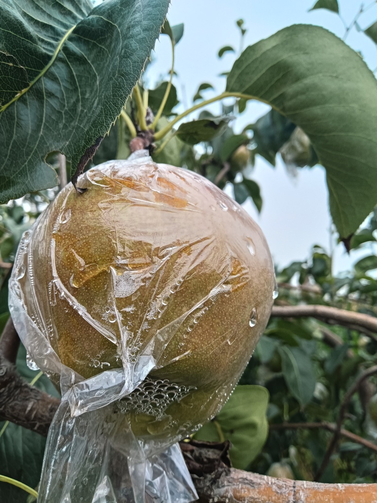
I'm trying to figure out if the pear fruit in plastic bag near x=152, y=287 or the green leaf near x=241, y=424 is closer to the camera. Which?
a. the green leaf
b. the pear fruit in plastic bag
b
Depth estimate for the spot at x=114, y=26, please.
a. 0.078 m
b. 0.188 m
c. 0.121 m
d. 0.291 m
b
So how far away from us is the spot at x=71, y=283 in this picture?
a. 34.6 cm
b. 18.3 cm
b
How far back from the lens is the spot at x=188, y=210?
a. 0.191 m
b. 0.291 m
a
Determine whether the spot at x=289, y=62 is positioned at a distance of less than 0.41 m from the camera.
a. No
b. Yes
b
